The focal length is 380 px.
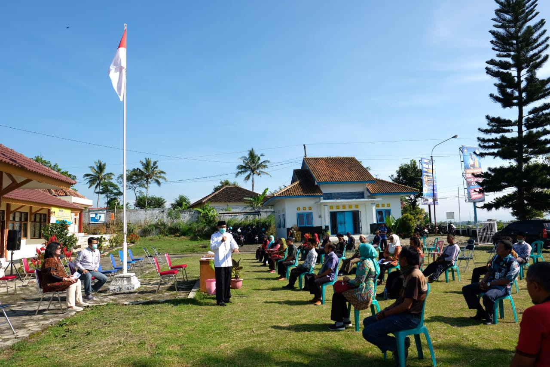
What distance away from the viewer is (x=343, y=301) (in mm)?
5262

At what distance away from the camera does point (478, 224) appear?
21922 millimetres

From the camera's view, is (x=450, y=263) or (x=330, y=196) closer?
(x=450, y=263)

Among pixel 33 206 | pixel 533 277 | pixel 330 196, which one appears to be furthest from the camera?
pixel 330 196

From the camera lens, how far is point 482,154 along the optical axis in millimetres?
23328

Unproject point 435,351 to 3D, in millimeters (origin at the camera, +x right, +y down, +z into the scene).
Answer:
(1845, 1921, 4352)

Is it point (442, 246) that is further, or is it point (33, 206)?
point (33, 206)

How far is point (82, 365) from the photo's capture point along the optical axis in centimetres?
418

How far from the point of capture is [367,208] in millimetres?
27109

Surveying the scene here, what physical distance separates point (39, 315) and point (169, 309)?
2.24m

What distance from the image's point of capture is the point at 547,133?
21734 mm

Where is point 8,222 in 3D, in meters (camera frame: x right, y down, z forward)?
(-12.70, 1.84, 18.08)

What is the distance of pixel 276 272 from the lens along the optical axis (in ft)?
40.5

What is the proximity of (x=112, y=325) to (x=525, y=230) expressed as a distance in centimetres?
1727

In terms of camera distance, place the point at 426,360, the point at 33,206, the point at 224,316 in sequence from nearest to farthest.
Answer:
the point at 426,360 < the point at 224,316 < the point at 33,206

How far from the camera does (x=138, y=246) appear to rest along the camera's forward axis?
2458cm

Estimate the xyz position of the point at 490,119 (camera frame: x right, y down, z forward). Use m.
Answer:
(12.96, -3.86, 22.88)

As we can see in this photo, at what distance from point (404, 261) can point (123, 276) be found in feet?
23.5

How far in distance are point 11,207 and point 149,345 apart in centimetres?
1822

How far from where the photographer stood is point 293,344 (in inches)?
183

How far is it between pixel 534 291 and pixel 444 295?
5634 millimetres

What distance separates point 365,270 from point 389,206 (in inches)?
937

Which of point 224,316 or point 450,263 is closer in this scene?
point 224,316
